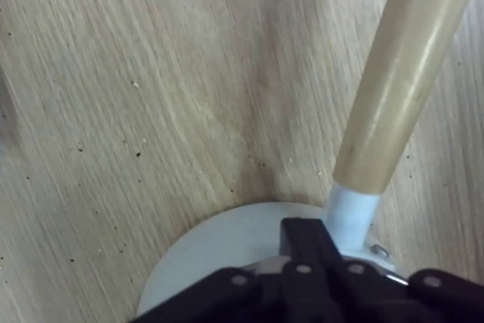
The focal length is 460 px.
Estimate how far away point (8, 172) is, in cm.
25.4
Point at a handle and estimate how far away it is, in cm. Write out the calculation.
Pixel: (416, 43)
Endpoints: (368, 59), (431, 84)
Span in the image = sqrt((431 - 368)^2 + (84 - 59)^2) = 68 px
True span: about 2.1 cm
Depth = focal length * true span / span in the image = 460 * 2.1 / 68 = 14.2 cm
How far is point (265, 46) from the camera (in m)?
0.24
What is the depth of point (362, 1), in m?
0.23
